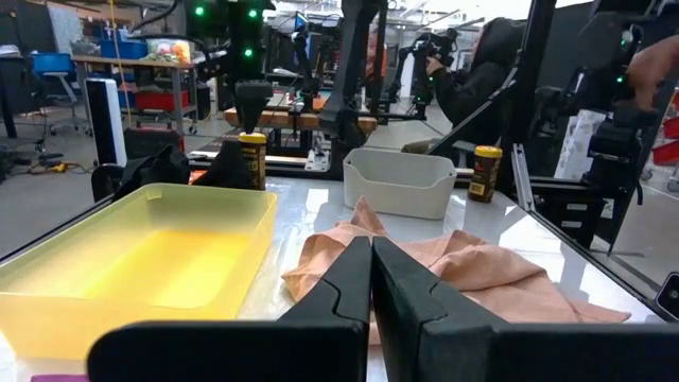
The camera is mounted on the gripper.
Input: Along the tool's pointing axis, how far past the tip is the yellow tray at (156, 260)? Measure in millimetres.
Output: approx. 273 millimetres
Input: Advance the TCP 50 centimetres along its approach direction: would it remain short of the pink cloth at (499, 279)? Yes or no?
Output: no
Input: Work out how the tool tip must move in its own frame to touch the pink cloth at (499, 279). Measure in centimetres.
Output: right 17.8 centimetres; down 18.1 centimetres; forward 25.5 centimetres
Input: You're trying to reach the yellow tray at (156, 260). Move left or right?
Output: left
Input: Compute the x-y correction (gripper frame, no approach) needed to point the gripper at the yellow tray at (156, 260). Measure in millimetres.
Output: left 241 millimetres; down 166 millimetres
